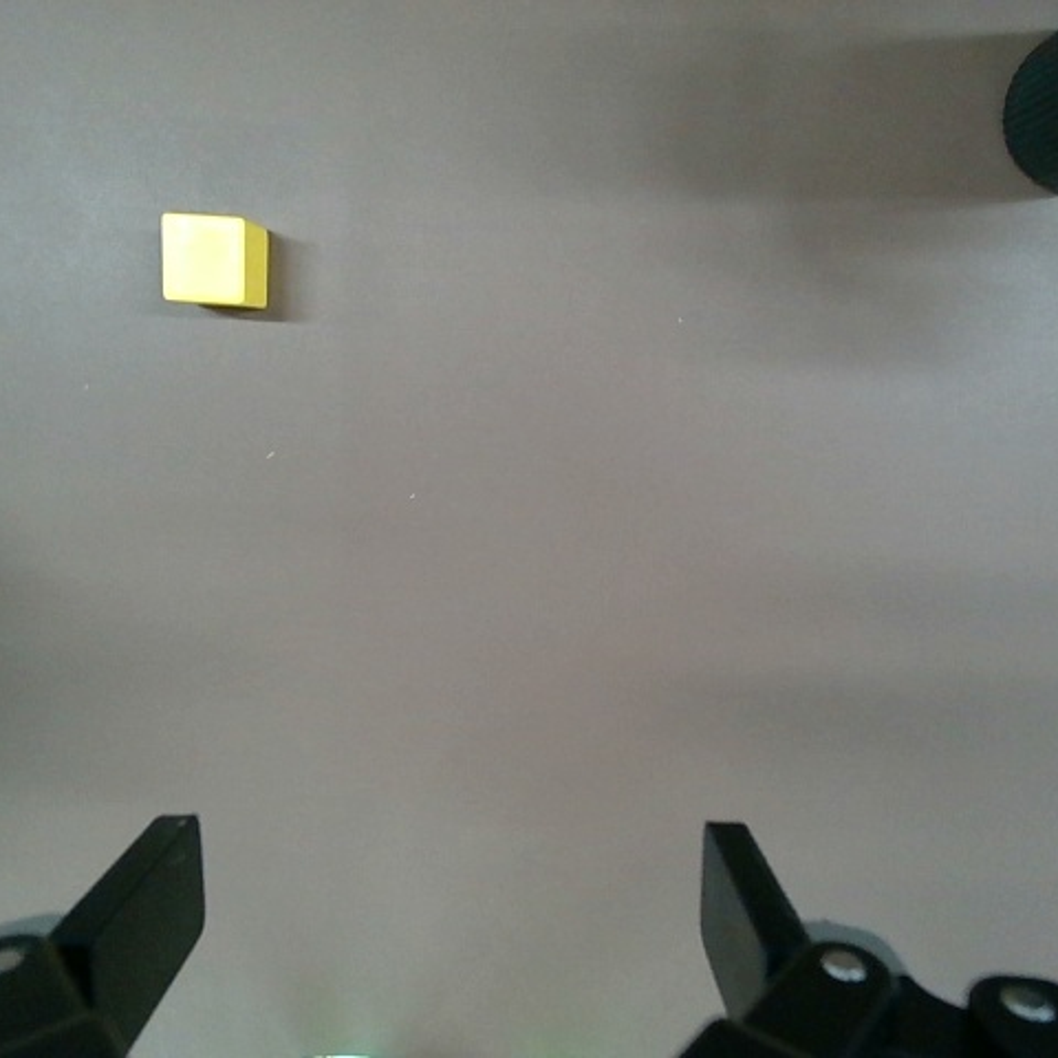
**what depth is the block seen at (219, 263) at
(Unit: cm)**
Close to 50.3cm.

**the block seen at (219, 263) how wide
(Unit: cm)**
It measures about 6.3cm.

